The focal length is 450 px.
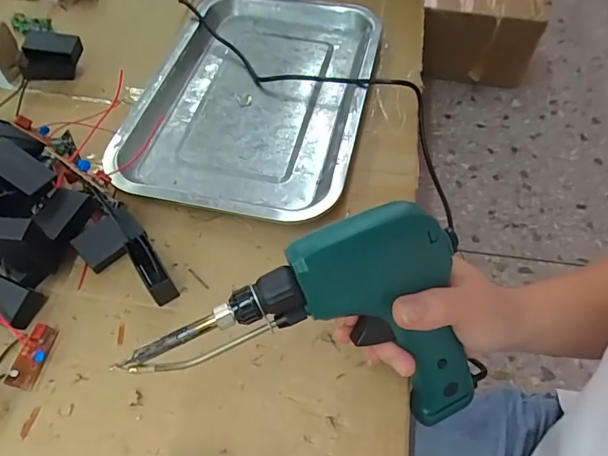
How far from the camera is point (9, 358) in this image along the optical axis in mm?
316

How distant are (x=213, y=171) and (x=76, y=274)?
0.460 feet

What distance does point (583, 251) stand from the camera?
4.283 ft

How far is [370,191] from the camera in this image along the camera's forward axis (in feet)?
1.30

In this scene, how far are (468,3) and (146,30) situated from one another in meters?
1.38

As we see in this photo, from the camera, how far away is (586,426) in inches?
9.50

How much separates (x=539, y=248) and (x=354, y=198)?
1134mm

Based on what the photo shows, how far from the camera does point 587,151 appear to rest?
154.4cm

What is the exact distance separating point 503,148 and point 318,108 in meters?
1.30

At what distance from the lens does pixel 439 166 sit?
1489 millimetres

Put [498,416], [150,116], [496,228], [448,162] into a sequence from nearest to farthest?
[498,416] → [150,116] → [496,228] → [448,162]

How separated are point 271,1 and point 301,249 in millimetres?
404

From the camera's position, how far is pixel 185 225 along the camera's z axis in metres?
0.38

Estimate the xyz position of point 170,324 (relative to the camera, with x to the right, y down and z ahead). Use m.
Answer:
(-0.098, 0.071, 0.330)

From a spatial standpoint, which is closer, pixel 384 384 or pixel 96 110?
pixel 384 384

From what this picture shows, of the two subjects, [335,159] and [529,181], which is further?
[529,181]

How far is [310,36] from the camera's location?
1.710 ft

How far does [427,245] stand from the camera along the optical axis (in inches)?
9.63

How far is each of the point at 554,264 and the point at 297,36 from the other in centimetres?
110.4

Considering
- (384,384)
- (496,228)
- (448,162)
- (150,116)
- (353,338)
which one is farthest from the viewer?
(448,162)

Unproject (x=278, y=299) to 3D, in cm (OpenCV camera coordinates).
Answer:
(-1.3, 3.7, 22.8)

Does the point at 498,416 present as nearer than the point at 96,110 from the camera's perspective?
Yes

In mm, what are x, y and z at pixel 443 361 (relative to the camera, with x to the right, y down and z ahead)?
(89, 85, 283)
